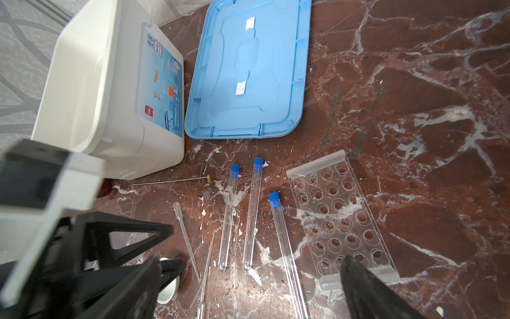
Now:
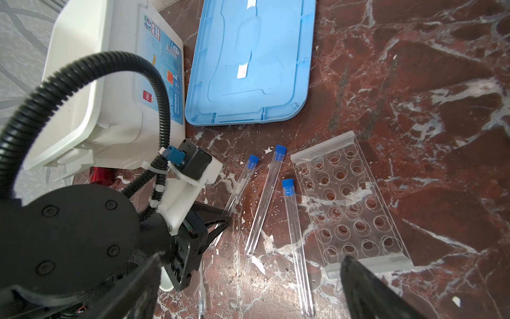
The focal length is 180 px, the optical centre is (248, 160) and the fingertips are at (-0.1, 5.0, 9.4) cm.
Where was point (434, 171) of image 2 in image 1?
[418, 188]
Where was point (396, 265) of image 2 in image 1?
[385, 277]
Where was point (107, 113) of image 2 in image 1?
[111, 127]
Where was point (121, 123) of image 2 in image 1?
[124, 137]
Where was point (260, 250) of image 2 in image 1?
[257, 262]
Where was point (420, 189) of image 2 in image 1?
[405, 204]
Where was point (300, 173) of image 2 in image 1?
[295, 188]
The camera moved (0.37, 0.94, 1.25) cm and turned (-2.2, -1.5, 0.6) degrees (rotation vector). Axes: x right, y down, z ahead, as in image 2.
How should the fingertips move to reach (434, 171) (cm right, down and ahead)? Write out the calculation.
Same point in image 1: (418, 188)
Lens distortion: small
Without the rotation = (418, 188) rotated by (2.2, 1.5, -0.6) degrees = (426, 180)
Disparity in y = 180 − 171 = 9 px, too small to triangulate
Depth ≈ 19.0 cm
Right of the camera ≈ 19.8 cm
Down from the camera ≈ 1.0 cm
From the fingertips = (right, down, depth) − fingertips = (19.8, 1.0, 19.0) − (-0.1, 5.0, 9.4) = (19.9, -4.0, 9.6) cm
Would the fingertips close on that exact spot? no
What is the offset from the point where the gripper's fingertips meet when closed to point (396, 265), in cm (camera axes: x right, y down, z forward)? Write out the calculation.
Same point in image 1: (385, 277)
Lens distortion: small
Without the rotation = (385, 277) rotated by (2.2, 1.5, -0.6) degrees = (390, 268)
Disparity in x = 390 − 396 = -6 px, too small to triangulate
Depth ≈ 16.7 cm
Right of the camera ≈ 13.9 cm
Down from the camera ≈ 9.2 cm
From the fingertips = (right, down, depth) − fingertips = (13.9, 9.2, 16.7) − (-0.1, 5.0, 9.4) = (14.0, 4.2, 7.3) cm
Would the fingertips close on that exact spot? no
